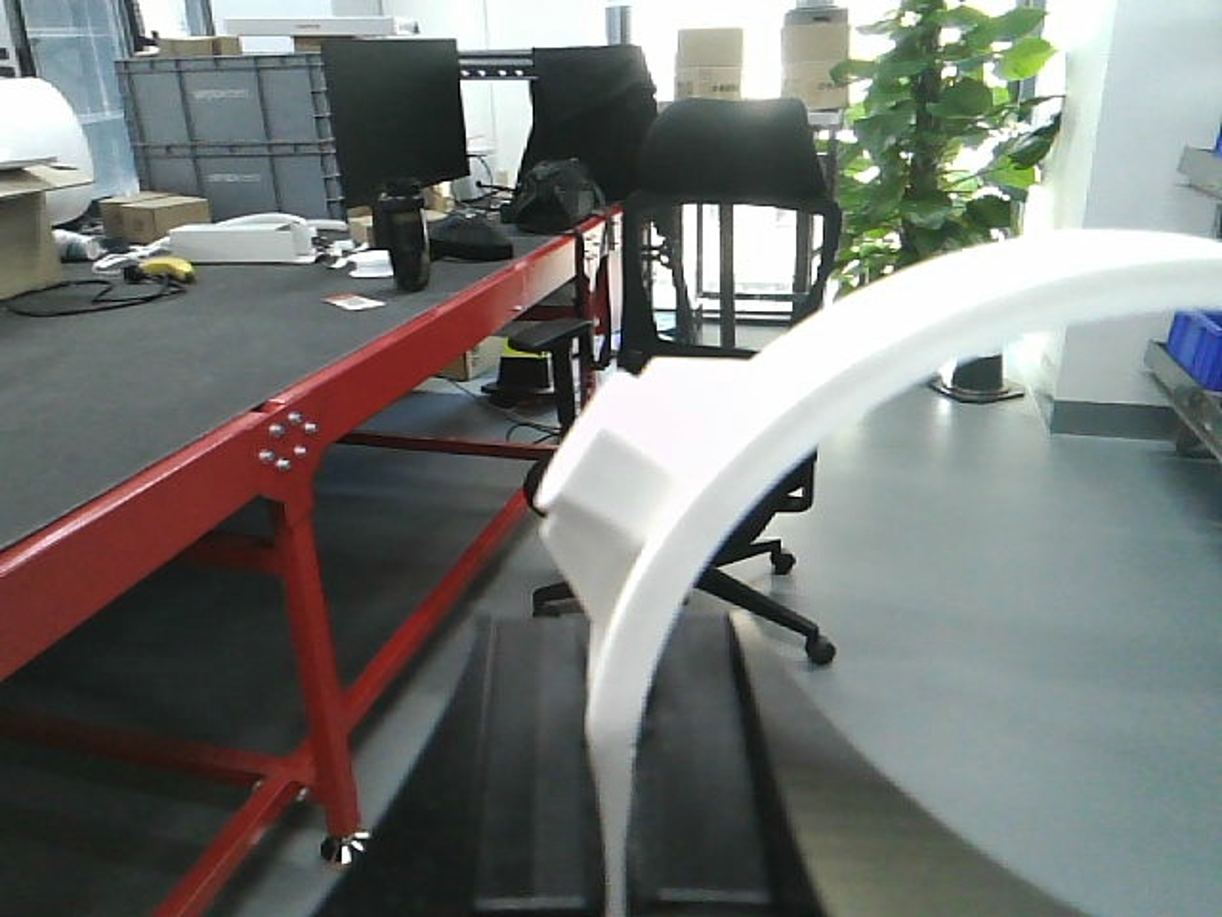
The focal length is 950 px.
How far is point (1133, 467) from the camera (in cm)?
255.5
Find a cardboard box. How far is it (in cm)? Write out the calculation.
Location: (711, 52)
Edges: (676, 63), (741, 63)
Size in pixels = 741 - 676 = 65 px
Actual size ≈ 21.6 cm
Distance from the camera = focal length * actual size / size in pixels = 950 * 21.6 / 65 = 315.7 cm
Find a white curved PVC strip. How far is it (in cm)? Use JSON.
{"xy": [680, 444], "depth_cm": 9.0}
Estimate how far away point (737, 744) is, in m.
0.09
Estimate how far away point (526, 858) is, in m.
0.07
